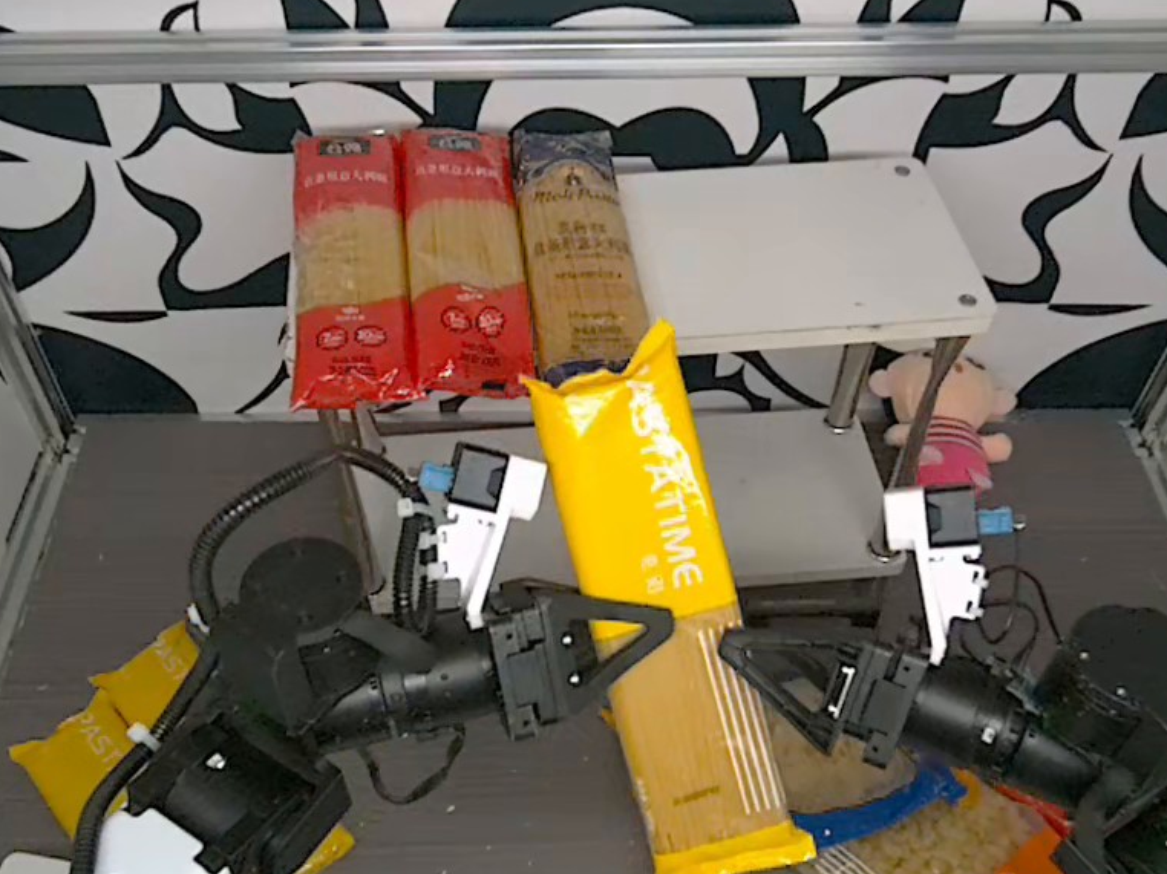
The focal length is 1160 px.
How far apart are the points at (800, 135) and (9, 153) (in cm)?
70.9
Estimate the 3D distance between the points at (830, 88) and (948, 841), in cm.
63.8
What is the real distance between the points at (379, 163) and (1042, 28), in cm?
56.1
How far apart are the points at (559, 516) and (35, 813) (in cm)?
58.8
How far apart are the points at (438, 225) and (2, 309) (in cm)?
55.3
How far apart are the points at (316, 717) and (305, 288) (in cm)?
38.1
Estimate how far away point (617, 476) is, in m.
0.608
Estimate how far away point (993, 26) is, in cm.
97.1
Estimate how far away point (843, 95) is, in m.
1.017
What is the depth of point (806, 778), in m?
0.928
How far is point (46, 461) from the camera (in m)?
1.282
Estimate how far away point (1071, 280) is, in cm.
116.3
